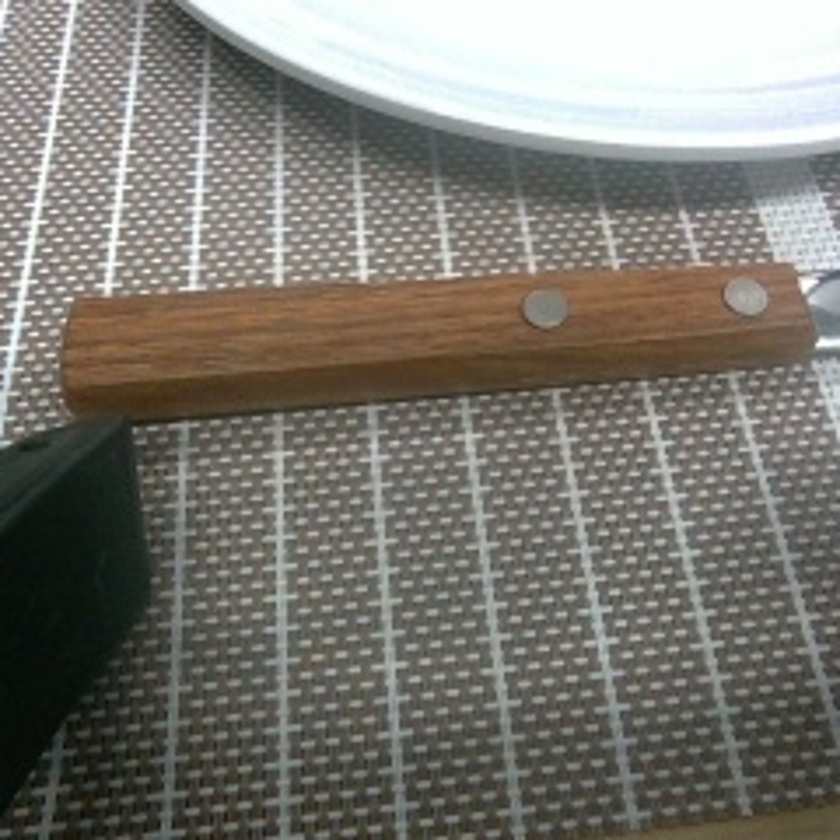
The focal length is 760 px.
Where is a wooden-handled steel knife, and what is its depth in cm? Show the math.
Pixel: (439, 334)
Edges: (621, 272), (627, 377)
Size in the image = √((627 − 621)² + (377 − 272)²) = 105 px
Real size ≈ 1.4 cm
Depth = focal length × real size / size in the image = 760 × 1.4 / 105 = 10.1 cm
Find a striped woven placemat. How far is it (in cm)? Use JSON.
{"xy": [404, 579], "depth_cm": 9.5}
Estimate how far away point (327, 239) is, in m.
0.117
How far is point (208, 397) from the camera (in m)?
0.097
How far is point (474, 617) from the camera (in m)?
0.093
